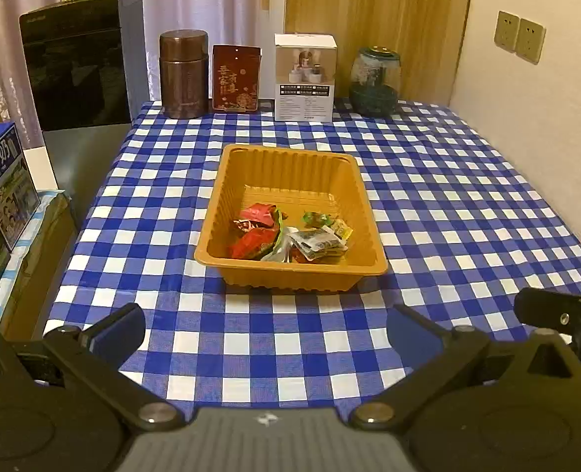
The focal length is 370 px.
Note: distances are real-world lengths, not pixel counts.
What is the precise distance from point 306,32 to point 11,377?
3.020 ft

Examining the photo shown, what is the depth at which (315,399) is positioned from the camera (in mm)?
343

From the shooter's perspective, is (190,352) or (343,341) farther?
(343,341)

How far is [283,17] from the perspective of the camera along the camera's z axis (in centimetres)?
79.0

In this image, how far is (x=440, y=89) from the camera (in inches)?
37.82

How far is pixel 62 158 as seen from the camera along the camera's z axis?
3.245 feet

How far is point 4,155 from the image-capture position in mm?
731

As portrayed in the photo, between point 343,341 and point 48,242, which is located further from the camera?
point 48,242

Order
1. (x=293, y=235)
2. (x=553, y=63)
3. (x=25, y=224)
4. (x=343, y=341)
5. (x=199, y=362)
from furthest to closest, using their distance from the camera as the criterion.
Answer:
(x=25, y=224), (x=553, y=63), (x=293, y=235), (x=343, y=341), (x=199, y=362)

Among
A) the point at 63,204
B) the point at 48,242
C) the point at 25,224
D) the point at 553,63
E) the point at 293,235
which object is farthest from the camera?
the point at 63,204

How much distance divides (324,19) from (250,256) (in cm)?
66.3

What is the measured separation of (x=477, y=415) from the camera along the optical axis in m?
0.06

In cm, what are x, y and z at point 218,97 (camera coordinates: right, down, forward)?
(-16.2, -31.6, 79.5)

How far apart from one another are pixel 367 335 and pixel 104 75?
928mm

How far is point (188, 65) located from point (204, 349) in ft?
2.02

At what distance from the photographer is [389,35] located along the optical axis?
837mm

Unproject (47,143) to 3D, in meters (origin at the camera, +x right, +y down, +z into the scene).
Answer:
(-0.754, -0.283, 0.947)

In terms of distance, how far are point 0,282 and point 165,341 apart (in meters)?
0.67

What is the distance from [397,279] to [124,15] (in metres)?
0.92

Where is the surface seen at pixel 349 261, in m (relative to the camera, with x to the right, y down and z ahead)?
(0.079, 0.034, 0.491)

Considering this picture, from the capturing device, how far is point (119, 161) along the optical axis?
2.068 feet

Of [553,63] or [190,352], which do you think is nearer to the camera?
[190,352]

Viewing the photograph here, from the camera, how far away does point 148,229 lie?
50.7 centimetres
